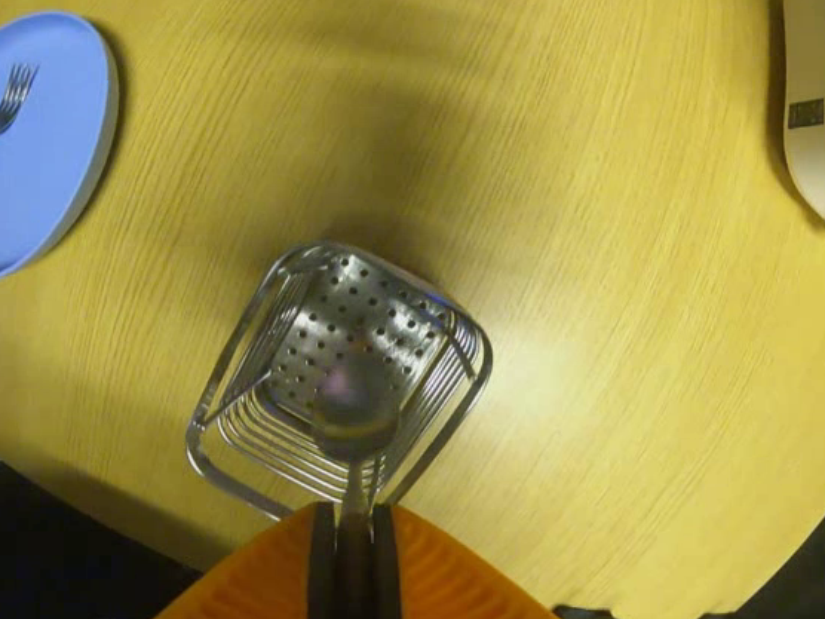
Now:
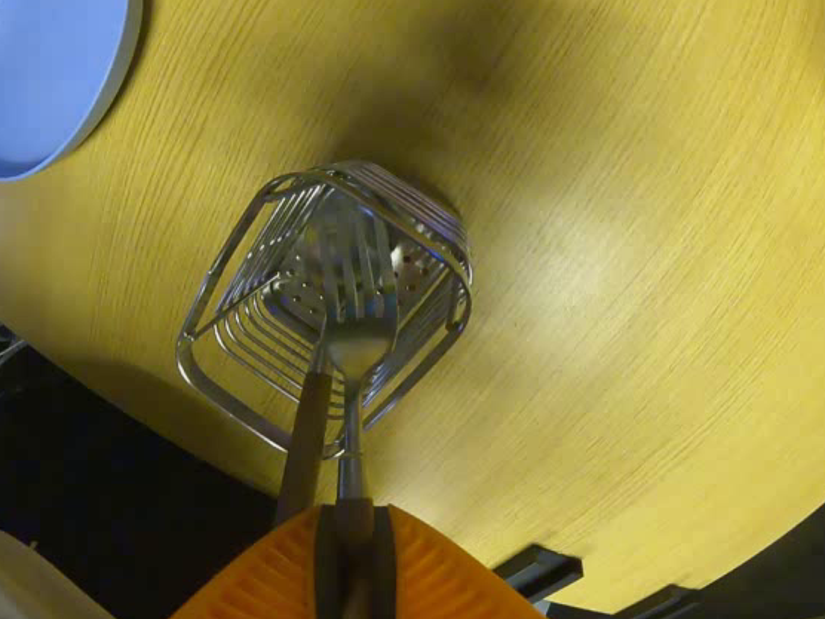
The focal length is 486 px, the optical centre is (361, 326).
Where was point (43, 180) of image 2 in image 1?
[16, 282]
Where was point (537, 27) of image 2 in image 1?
[492, 107]
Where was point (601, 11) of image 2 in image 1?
[546, 85]
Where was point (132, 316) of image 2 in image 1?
[112, 428]
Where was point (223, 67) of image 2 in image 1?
[200, 163]
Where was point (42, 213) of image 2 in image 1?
[14, 319]
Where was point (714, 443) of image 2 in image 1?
[717, 470]
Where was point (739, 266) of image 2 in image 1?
[705, 299]
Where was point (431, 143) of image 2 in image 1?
[409, 225]
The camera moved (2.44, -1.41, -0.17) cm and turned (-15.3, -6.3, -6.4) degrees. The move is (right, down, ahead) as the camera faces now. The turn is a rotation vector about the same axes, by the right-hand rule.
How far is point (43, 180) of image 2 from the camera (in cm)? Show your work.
Match in image 1: (16, 282)
Lens distortion: too large to triangulate
Depth ≈ 26.4 cm
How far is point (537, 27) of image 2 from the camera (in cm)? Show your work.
Match in image 1: (492, 107)
Lens distortion: too large to triangulate
Depth ≈ 16.7 cm
